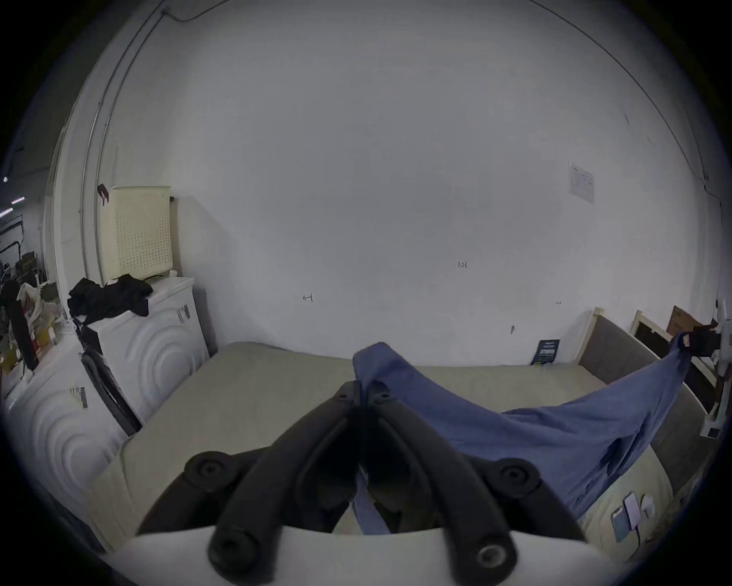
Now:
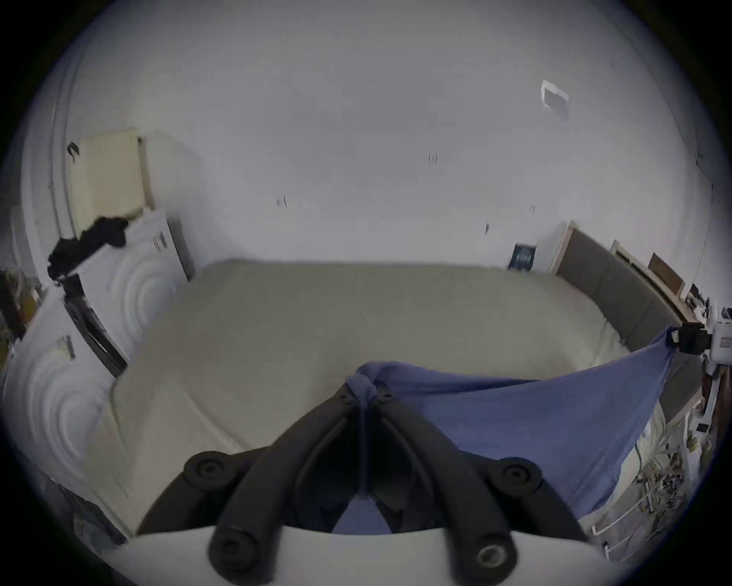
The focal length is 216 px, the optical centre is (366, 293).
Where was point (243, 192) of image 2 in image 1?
[269, 280]
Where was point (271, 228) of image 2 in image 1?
[295, 321]
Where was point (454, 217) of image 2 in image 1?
[482, 321]
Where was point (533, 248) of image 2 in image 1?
[557, 341]
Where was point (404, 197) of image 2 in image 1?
[433, 303]
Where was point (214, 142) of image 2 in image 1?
[243, 223]
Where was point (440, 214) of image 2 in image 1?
[467, 319]
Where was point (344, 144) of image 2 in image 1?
[375, 246]
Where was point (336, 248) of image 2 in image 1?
[360, 349]
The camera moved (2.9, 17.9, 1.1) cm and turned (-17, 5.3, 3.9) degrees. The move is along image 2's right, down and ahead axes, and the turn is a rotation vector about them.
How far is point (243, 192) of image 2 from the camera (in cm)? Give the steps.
Match in image 1: (269, 280)
Lens distortion: too large to triangulate
Depth by eye ≈ 82.0 cm
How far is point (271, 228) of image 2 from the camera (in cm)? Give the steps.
Match in image 1: (295, 321)
Lens distortion: too large to triangulate
Depth by eye ≈ 93.3 cm
